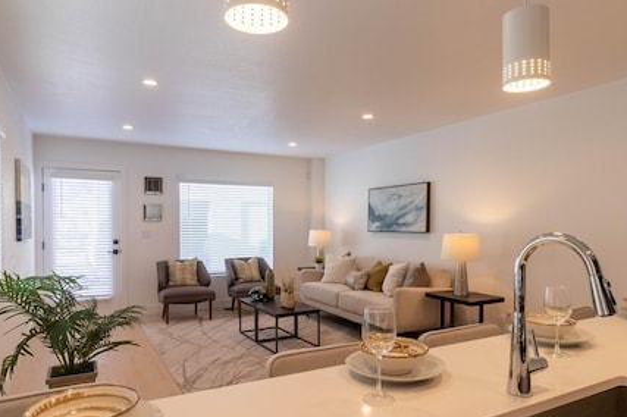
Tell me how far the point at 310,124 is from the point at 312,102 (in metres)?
0.86

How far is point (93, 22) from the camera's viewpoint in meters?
2.61

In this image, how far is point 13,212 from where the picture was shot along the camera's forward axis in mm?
3752

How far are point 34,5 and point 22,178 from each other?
7.29 feet

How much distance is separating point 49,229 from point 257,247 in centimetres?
289

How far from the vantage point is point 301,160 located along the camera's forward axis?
24.3 ft

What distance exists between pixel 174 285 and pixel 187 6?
4216mm

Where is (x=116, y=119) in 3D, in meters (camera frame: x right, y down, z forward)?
(-2.15, -0.96, 4.88)

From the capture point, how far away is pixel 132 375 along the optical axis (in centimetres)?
370

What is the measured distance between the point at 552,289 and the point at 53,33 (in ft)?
9.98

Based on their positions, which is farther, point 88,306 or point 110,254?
point 110,254

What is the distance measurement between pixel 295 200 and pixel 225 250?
4.73ft

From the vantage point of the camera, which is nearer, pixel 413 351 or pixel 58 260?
pixel 413 351

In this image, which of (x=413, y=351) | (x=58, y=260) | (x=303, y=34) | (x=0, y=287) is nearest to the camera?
(x=413, y=351)

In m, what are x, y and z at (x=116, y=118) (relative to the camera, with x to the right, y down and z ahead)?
(-2.12, -0.96, 4.81)

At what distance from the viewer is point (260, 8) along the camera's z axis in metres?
0.97

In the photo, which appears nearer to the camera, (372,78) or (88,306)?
(88,306)

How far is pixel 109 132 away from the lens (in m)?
5.58

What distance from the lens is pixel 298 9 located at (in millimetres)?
2411

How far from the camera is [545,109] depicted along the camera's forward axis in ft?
13.0

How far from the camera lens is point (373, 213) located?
607 centimetres

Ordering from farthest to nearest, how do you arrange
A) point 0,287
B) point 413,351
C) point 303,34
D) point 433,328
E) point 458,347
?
point 433,328
point 303,34
point 0,287
point 458,347
point 413,351

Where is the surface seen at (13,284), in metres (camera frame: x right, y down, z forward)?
(-1.43, 0.37, 2.09)
